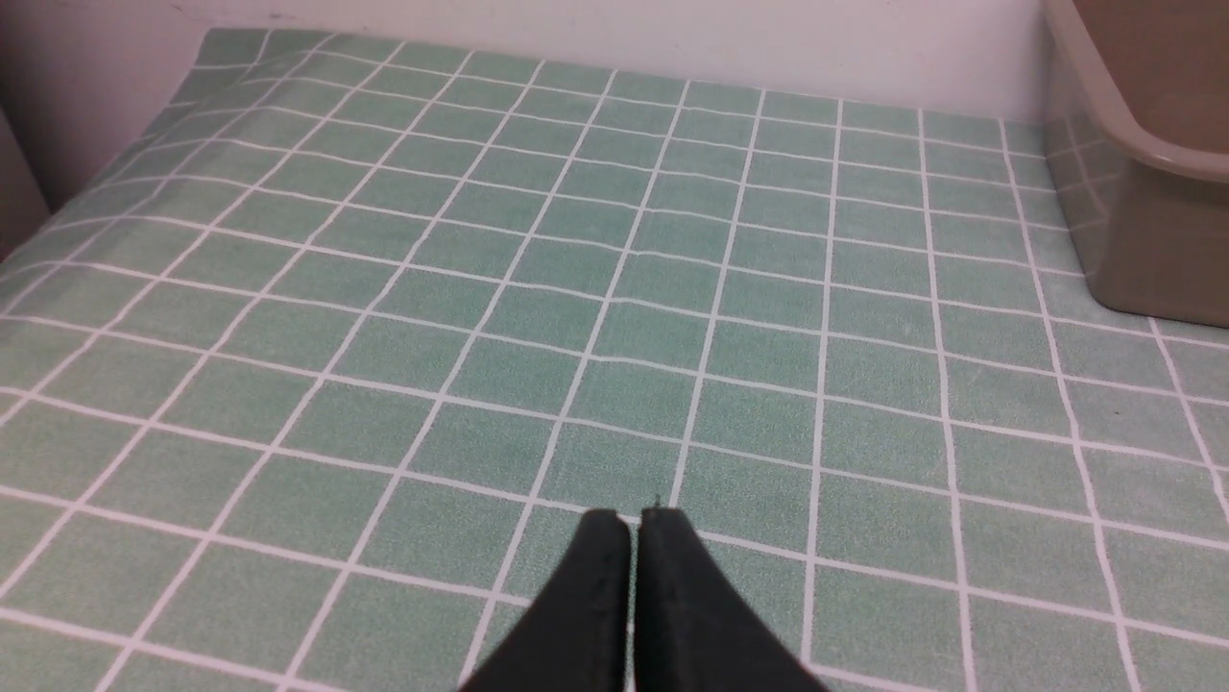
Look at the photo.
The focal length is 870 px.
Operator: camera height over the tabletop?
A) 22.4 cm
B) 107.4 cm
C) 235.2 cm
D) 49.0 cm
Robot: A) 22.4 cm
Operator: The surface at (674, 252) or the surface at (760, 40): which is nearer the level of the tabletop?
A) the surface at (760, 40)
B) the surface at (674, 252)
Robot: B) the surface at (674, 252)
